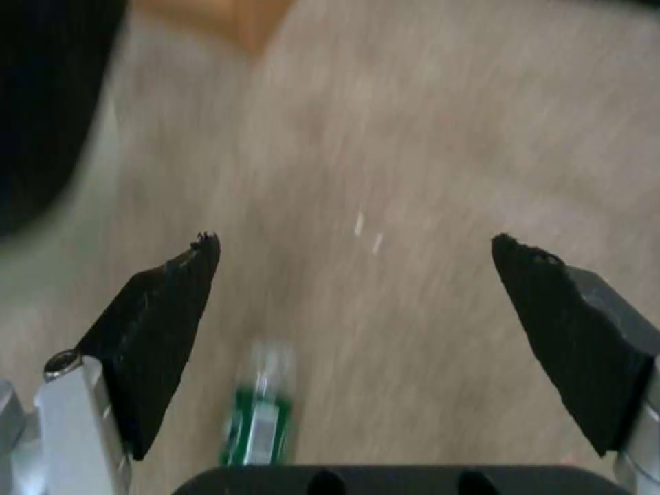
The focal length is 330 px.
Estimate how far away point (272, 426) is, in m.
0.292
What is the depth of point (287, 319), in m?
0.388
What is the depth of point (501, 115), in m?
0.499
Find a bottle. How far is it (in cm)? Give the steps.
Position in the image: (260, 421)
Opposite edges: (234, 400), (291, 408)
Apparent size = √((291 − 234)² + (408 − 400)²) = 58 px
True size ≈ 5.2 cm
Depth = focal length × true size / apparent size = 330 × 5.2 / 58 = 29.6 cm
